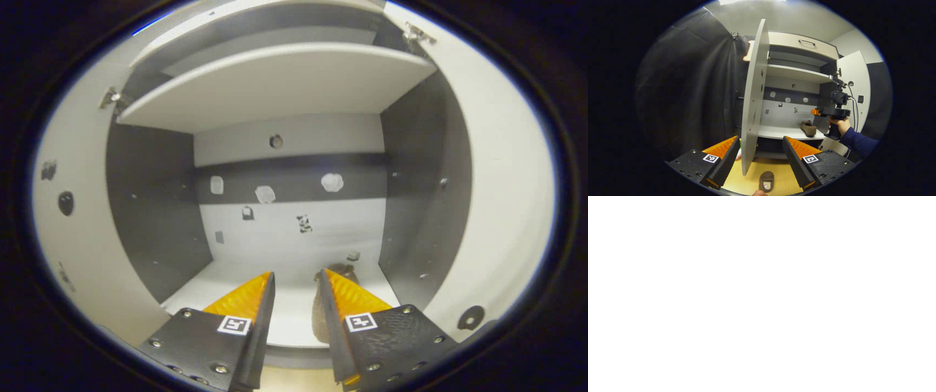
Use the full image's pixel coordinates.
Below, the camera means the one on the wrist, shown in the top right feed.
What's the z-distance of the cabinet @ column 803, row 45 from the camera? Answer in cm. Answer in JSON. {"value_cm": 38.1}
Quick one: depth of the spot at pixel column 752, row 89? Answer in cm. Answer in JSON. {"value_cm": 21.0}
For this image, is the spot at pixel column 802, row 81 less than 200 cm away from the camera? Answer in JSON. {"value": true}
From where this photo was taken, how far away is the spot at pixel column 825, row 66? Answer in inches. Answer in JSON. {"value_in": 19.9}
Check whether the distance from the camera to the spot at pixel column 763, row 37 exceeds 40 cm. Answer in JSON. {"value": false}
